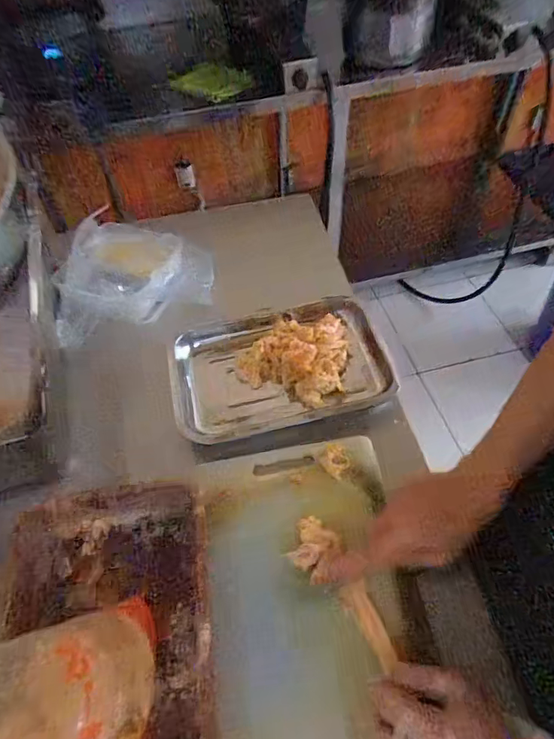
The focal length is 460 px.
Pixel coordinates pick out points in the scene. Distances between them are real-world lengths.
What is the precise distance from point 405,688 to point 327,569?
0.123 m

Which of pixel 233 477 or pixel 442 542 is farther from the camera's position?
pixel 233 477

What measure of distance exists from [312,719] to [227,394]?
1.226 ft

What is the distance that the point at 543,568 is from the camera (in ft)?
1.331

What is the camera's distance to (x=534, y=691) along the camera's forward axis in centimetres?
36.8

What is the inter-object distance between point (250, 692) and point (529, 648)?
9.74 inches

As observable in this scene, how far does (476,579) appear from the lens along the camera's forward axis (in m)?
0.429

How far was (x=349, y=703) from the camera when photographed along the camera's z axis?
1.332 ft

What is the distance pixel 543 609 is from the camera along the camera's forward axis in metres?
0.393

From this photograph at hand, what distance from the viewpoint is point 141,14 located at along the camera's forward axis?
515 mm

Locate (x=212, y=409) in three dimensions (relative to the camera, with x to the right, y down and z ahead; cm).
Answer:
(-8.7, 5.5, 62.1)

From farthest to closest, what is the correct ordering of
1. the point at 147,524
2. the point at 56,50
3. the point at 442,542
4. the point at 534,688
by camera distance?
the point at 56,50 > the point at 147,524 > the point at 442,542 > the point at 534,688

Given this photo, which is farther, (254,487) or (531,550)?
(254,487)

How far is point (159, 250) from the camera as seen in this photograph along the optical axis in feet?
2.689

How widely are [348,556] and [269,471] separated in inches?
5.34

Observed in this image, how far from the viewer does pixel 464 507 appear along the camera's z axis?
0.455 m

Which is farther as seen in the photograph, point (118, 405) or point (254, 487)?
point (118, 405)

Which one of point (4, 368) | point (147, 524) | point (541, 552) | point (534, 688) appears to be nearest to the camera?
point (534, 688)

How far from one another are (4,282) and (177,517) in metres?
0.416

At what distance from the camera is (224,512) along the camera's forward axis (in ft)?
1.749

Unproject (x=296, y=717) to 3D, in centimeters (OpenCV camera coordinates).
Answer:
(1.7, 30.8, 40.5)

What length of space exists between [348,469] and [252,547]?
143 mm

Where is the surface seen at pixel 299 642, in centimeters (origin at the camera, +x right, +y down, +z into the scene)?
(2.2, 26.7, 44.8)
